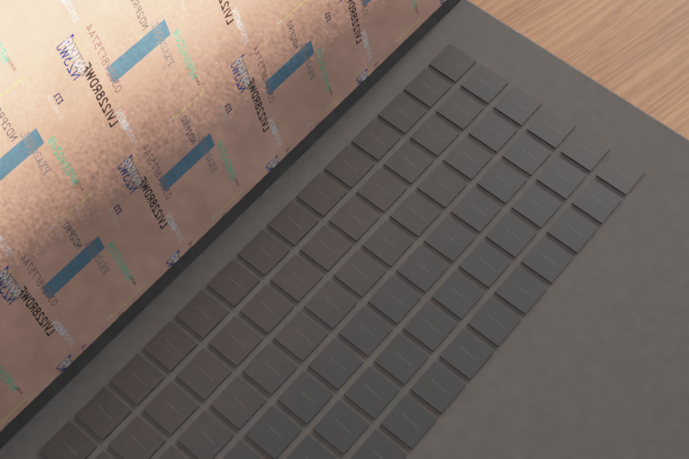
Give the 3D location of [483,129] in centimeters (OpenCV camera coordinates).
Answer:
(6.3, -4.6, 51.6)

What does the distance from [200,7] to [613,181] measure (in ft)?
0.665

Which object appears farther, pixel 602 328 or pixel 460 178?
pixel 460 178

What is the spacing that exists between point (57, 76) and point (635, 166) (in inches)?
10.29

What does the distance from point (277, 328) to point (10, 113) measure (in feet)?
0.494

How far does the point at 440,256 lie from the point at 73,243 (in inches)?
6.15

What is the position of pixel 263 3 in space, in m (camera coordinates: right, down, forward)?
(-0.032, -0.088, 0.441)

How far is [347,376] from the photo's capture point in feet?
1.501

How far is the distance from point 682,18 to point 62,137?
32.6cm

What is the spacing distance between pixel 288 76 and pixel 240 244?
7.5 centimetres

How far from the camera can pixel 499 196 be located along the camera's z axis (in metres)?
0.498

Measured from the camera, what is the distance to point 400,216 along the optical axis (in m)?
0.494

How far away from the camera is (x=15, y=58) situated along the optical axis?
361mm

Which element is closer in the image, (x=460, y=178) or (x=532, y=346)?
(x=532, y=346)

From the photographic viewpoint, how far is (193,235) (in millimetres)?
475

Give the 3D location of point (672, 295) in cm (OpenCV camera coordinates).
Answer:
(13.8, 2.8, 47.7)

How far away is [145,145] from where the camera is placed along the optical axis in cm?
42.7

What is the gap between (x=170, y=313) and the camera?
1.548 feet

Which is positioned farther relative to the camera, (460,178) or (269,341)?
(460,178)

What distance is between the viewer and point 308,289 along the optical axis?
476 mm

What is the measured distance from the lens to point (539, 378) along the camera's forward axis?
0.458 m
